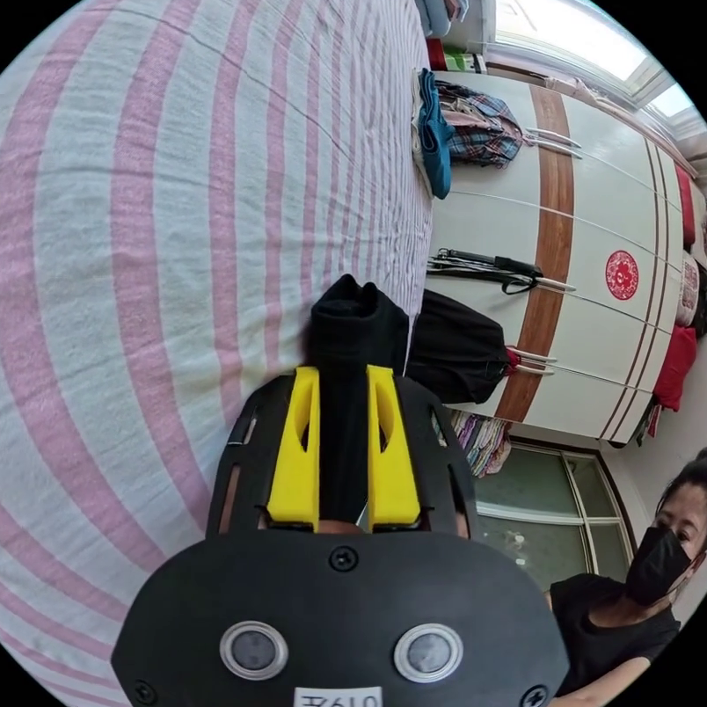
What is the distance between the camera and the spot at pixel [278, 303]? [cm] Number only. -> 13.7
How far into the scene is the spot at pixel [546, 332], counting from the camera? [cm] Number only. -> 139.7
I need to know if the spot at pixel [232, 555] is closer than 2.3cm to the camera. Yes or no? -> No.
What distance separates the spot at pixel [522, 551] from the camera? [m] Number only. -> 1.359
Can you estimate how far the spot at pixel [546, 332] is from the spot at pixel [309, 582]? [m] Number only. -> 1.905
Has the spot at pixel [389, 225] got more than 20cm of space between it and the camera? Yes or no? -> Yes.
